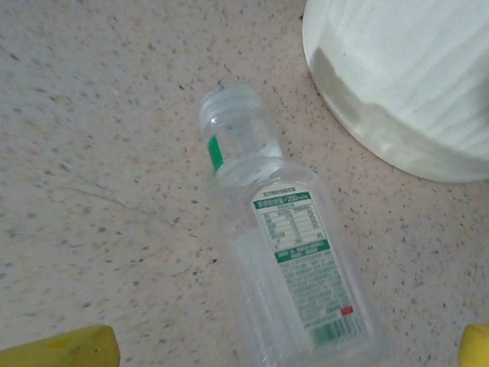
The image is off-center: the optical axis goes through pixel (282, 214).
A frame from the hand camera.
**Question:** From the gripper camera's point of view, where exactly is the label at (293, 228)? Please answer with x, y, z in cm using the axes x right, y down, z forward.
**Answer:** (0.5, 0.7, 15.8)

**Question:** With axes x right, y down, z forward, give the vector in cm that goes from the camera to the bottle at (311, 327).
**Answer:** (1.2, 4.7, 14.2)

